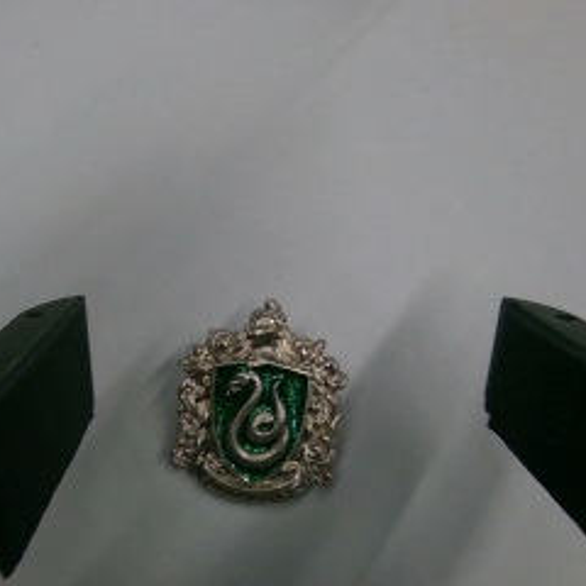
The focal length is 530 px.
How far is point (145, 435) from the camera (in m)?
0.118
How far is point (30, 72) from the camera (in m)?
0.149
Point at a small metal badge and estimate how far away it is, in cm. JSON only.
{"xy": [264, 384], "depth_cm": 11.1}
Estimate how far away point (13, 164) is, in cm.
13.9
